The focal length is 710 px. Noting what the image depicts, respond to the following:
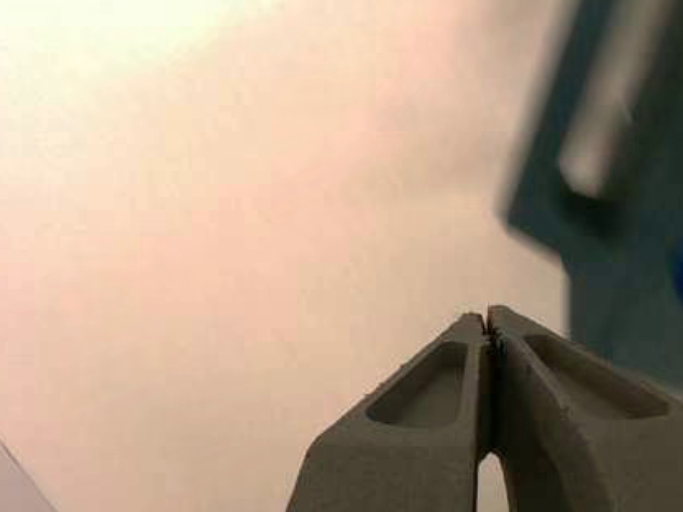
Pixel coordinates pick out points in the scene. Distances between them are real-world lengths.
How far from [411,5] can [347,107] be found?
0.177 feet

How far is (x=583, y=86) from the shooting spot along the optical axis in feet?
0.663

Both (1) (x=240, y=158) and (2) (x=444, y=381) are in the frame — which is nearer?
(2) (x=444, y=381)

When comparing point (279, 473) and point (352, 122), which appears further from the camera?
point (279, 473)

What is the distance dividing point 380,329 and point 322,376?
4.9 cm

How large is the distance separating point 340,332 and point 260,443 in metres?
0.102

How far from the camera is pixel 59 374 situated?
0.453 m

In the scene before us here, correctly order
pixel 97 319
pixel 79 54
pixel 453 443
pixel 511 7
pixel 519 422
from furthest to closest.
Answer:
pixel 97 319, pixel 79 54, pixel 511 7, pixel 519 422, pixel 453 443

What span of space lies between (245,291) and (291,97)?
0.112m

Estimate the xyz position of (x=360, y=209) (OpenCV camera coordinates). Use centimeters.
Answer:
(1.0, -2.2, 33.9)

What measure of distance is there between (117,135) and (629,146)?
0.247 metres

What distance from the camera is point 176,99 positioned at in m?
0.338

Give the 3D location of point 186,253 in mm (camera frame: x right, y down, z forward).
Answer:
(-78, -2, 381)

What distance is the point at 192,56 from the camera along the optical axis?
0.325m

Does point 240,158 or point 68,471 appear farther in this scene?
point 68,471

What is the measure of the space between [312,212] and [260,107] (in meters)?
0.055

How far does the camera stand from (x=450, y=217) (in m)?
0.327

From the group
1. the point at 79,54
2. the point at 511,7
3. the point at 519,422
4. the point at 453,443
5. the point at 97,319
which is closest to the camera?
the point at 453,443

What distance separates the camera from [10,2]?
0.339 meters

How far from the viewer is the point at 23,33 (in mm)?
344

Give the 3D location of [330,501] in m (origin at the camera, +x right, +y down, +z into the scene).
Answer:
(-0.001, 0.025, 0.074)

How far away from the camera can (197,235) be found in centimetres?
37.3

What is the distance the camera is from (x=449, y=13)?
28.2 centimetres
